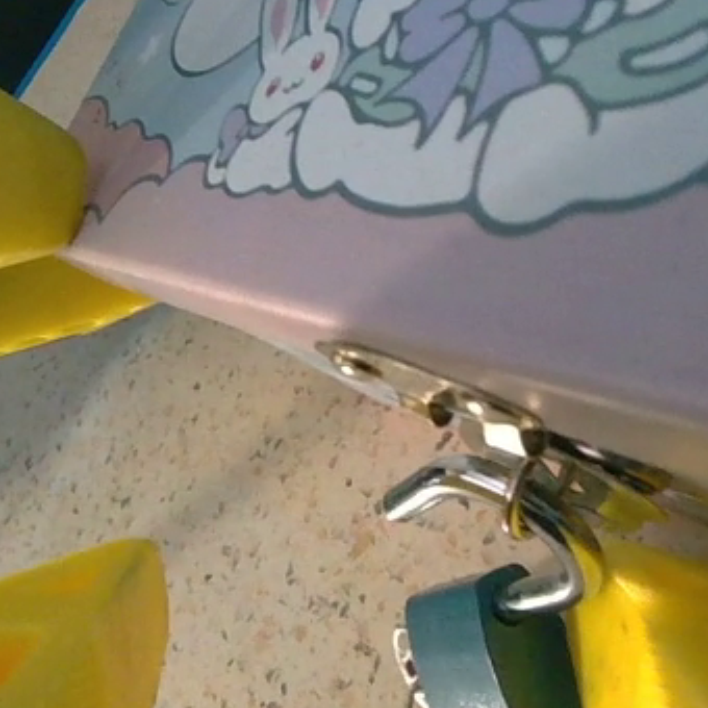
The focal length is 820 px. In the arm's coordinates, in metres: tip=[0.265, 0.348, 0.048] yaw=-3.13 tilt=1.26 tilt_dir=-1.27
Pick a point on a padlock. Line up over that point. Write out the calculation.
Padlock: pixel (486, 686)
Where the gripper would land: (423, 602)
Gap right in the image ≈ 0.006 m
Gap up in the image ≈ -0.010 m
Image right, in the arm's axes = (cos(yaw), sin(yaw)) = (cos(-3.13), sin(-3.13)) = (-1.000, -0.012)
Image up, in the arm's axes = (-sin(yaw), cos(yaw)) = (0.012, -1.000)
Move = gap right × image right + gap up × image up = 0.006 × (-1.000, -0.012) + (-0.010) × (0.012, -1.000) = (-0.006, 0.010) m
Target = tip + move = (0.265, 0.348) + (-0.006, 0.010) = (0.259, 0.358) m
Length of the move = √((-0.006)² + 0.010²) = 0.012 m
Already lined up (within 0.02 m)? 0.012 < 0.02, so yes
